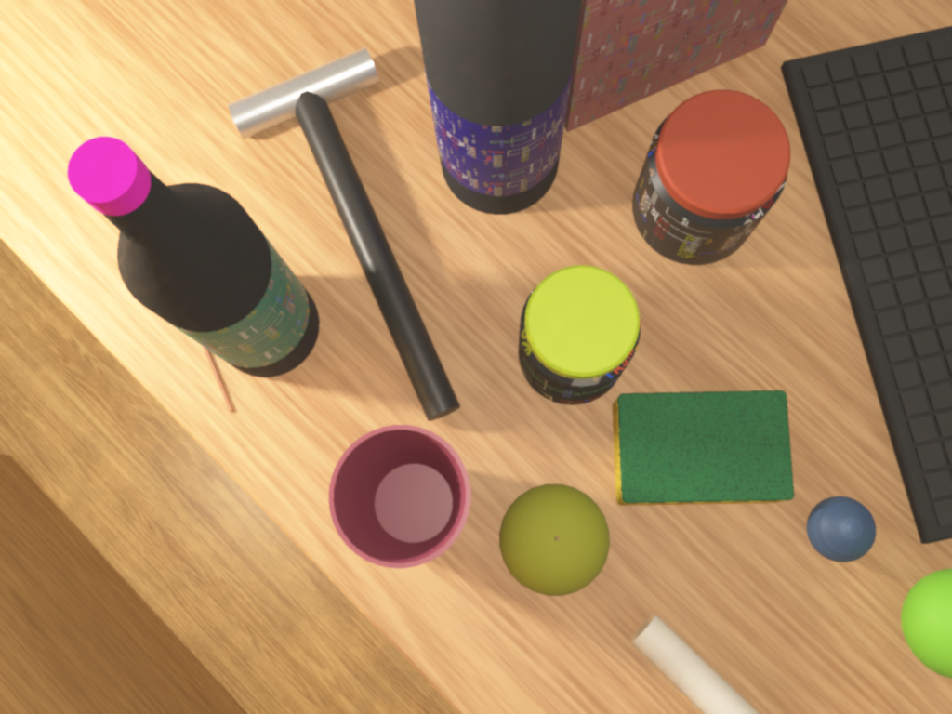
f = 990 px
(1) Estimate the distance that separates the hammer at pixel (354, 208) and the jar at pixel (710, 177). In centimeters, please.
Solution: 24.9 cm.
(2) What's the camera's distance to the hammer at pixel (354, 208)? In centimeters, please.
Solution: 70.8 cm.
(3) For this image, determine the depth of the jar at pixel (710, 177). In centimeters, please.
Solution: 61.7 cm.
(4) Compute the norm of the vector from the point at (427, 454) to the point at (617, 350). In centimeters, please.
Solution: 14.7 cm.
